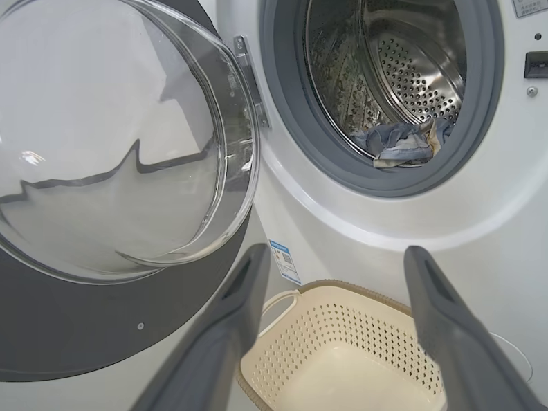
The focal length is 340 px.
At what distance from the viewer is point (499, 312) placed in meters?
0.36

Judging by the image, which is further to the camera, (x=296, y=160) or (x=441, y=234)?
(x=296, y=160)

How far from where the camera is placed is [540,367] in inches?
13.93

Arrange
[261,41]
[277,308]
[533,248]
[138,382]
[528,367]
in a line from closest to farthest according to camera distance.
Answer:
[533,248]
[528,367]
[261,41]
[277,308]
[138,382]

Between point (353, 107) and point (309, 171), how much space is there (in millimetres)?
182

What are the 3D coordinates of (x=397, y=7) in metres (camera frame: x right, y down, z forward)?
(0.221, -0.360, 0.569)

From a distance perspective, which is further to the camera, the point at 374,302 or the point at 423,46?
the point at 423,46

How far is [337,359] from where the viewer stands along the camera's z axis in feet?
1.90

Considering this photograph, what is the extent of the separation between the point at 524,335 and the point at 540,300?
0.209 feet

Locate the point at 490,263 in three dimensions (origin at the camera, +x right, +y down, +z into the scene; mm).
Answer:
(238, 65, 341)

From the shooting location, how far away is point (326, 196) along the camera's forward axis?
1.742 ft

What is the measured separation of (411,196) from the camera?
1.340 ft

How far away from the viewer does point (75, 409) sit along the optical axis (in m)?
0.65

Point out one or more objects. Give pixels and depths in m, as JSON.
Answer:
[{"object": "perforated steel drum", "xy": [416, 75], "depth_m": 0.607}]

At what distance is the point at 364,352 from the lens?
55.8 cm

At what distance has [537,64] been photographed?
23.8 centimetres

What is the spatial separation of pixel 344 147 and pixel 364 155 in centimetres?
3.5

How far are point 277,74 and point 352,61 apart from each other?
22.5cm
